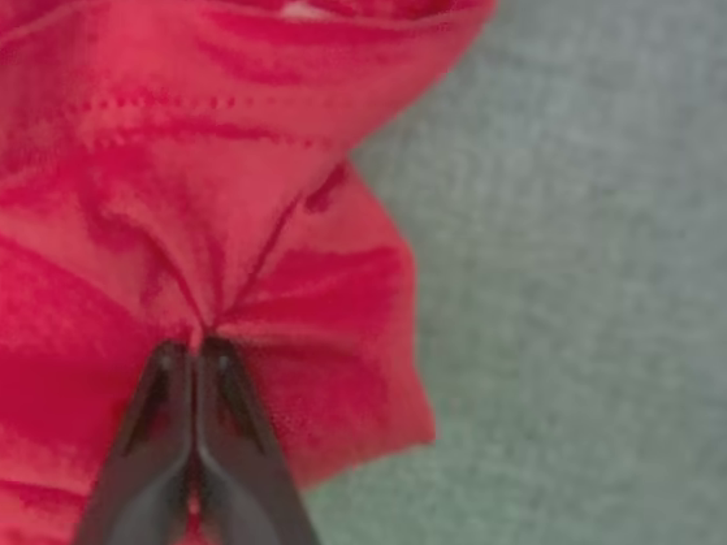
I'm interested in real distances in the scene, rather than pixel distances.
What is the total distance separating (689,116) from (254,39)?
0.230 ft

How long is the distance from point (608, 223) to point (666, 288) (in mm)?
15

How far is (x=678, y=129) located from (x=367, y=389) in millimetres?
64

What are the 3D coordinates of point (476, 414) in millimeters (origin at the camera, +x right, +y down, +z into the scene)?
(19, 25, 118)

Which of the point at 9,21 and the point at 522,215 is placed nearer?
the point at 9,21

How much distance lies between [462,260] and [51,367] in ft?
0.237

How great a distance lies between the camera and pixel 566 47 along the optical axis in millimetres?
112

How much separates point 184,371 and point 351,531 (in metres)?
0.048

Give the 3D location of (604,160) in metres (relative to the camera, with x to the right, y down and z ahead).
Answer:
(0.037, -0.017, 0.116)

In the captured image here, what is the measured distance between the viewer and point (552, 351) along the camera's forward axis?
4.67 inches

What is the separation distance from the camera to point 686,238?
0.395 ft

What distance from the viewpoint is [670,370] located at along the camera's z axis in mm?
123

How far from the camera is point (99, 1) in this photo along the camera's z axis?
9.2cm

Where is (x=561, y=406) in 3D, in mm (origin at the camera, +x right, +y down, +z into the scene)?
(33, 23, 121)

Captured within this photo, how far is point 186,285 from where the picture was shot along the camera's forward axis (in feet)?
0.330

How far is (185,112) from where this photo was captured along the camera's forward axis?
100mm

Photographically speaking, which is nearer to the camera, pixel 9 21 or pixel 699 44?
pixel 9 21

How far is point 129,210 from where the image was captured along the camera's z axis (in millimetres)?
99

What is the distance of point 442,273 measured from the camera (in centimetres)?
11.3

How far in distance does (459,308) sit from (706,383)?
0.045 meters
